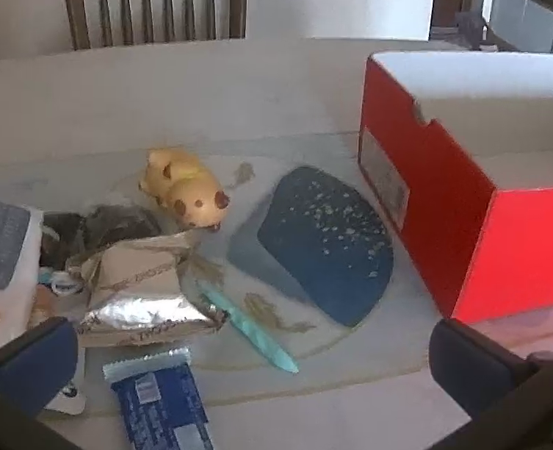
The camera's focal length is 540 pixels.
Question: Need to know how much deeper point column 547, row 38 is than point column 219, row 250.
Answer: Around 84.1 inches

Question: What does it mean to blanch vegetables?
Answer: Boil briefly, then cool quickly

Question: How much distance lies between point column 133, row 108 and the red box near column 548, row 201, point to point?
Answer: Around 17.8 inches

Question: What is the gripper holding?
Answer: Nothing

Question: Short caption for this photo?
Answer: Assorted items on a pale table

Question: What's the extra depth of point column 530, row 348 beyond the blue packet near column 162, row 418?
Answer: Around 2.3 inches

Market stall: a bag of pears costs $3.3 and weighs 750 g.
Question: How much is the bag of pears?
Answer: $3.3

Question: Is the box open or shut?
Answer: The box is open.

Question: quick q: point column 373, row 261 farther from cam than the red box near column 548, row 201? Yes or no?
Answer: Yes

